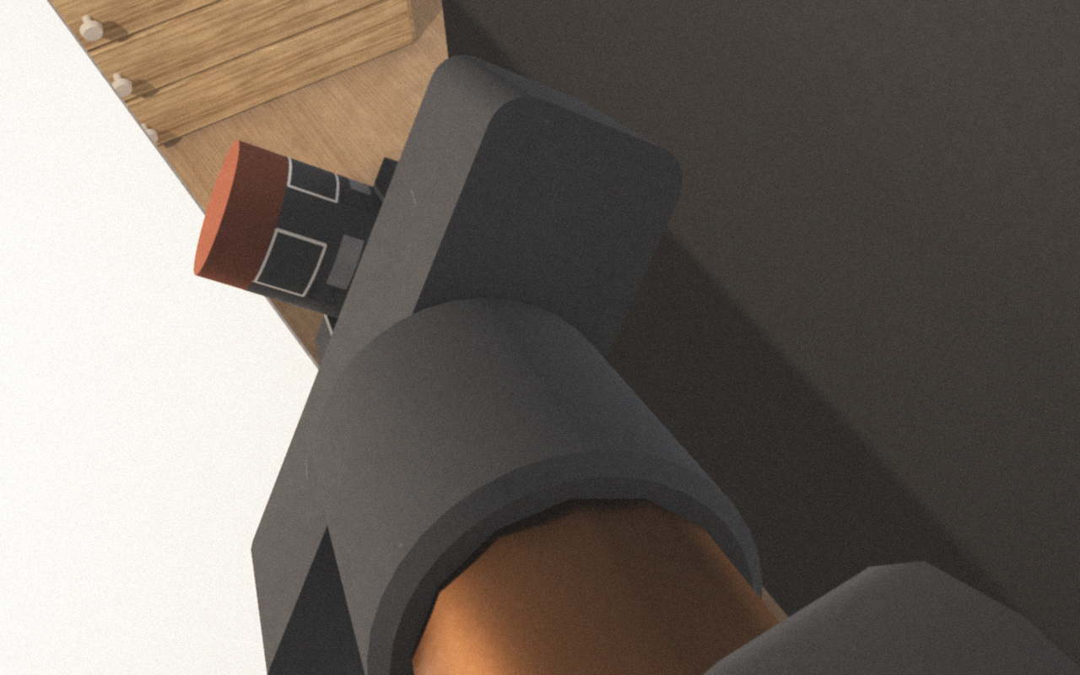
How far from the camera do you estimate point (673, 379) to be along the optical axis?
1305 millimetres

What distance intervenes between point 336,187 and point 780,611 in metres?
1.220

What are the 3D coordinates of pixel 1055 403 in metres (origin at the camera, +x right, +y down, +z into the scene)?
(0.323, 0.042, 0.739)

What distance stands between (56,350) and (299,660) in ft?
1.673

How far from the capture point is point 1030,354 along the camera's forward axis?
0.732 m

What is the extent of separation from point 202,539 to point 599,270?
0.475 m

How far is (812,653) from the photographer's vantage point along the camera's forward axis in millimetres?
127

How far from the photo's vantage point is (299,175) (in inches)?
13.74

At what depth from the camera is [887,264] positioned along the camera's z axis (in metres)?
0.810

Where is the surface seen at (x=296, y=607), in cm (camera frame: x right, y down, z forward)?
(-5.4, 6.0, 26.1)

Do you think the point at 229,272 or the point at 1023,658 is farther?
the point at 229,272

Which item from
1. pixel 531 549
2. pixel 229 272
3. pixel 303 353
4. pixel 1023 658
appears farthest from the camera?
pixel 303 353

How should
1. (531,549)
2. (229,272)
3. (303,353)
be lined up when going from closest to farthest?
(531,549)
(229,272)
(303,353)

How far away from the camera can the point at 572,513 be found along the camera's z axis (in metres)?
0.176

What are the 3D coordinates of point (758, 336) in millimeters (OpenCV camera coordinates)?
(195, -1, 1054)

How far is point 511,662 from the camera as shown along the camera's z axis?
0.155 metres

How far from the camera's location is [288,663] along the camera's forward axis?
26.6 cm

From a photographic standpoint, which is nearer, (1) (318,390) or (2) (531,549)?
(2) (531,549)

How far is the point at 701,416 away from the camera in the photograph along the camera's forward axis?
129.9cm

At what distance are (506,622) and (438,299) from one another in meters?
0.097

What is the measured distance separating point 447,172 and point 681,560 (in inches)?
4.46

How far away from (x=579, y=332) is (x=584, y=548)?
0.288ft
